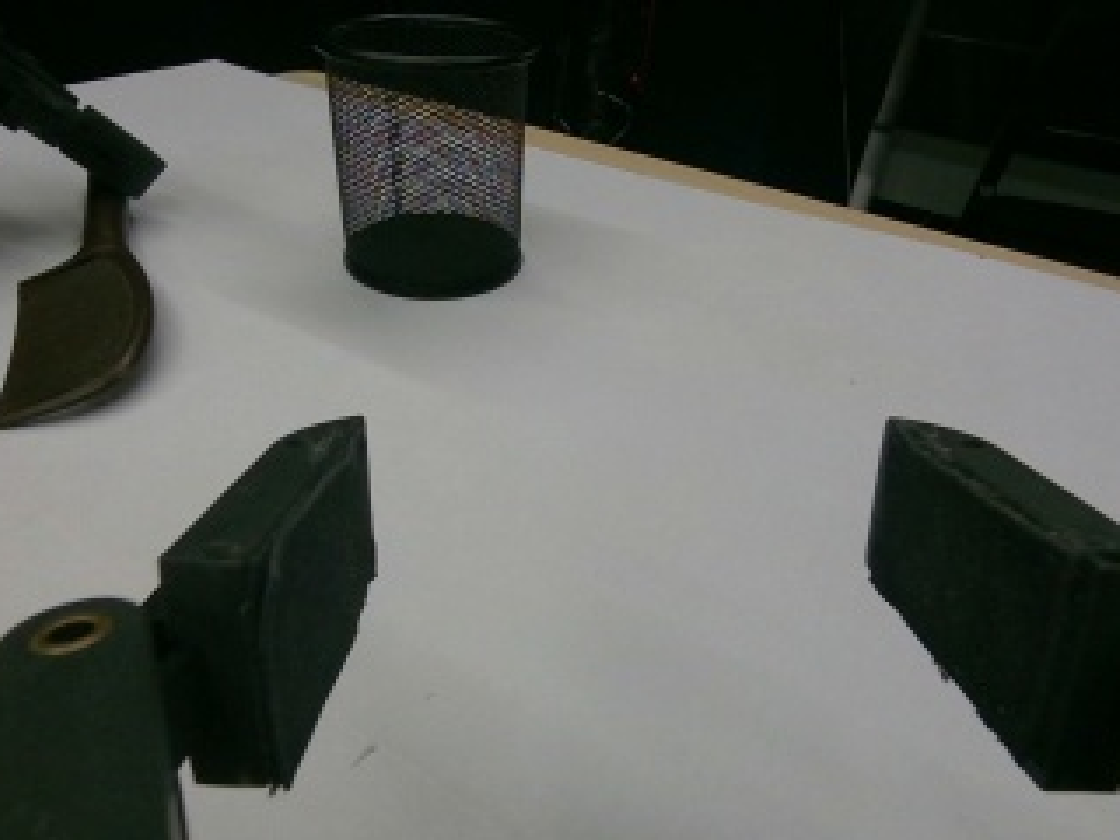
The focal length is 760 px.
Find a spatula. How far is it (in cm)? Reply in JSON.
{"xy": [78, 323], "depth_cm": 28.1}
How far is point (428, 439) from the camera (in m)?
0.256
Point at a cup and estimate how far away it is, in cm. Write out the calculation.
Position in the image: (432, 159)
Edge pixels: (337, 157), (523, 157)
Size in pixels = 523 - 337 = 186 px
Actual size ≈ 7.6 cm
Depth = focal length * actual size / size in pixels = 760 * 7.6 / 186 = 31.1 cm
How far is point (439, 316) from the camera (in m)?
0.321
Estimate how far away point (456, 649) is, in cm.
19.0
